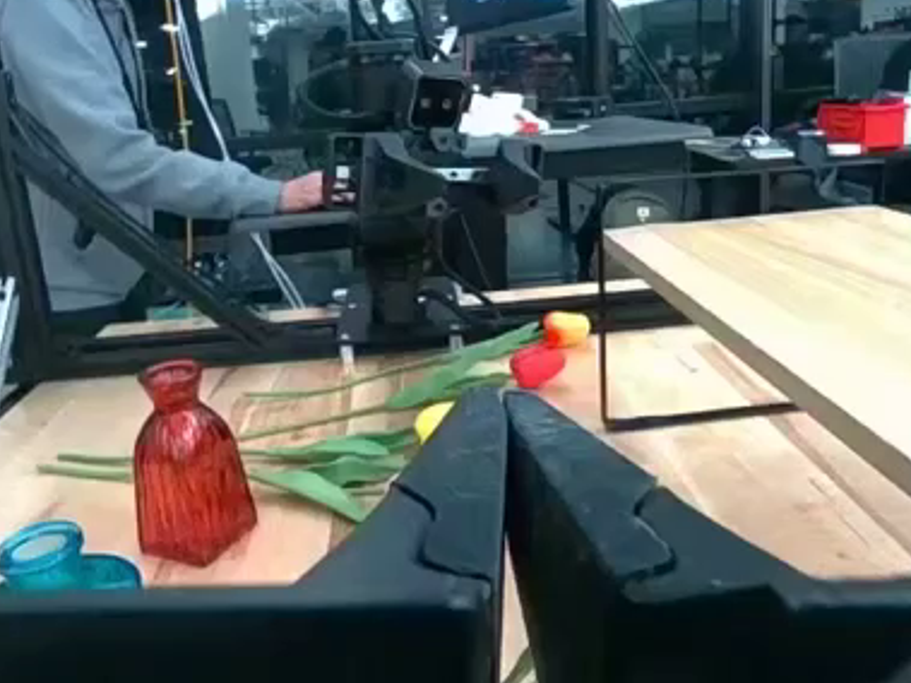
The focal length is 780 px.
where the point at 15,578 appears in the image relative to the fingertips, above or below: Below.
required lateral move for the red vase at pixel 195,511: Left.
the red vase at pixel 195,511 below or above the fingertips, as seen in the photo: Below.
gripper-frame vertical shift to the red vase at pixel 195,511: 22 centimeters down.
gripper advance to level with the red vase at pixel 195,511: 28 centimeters.
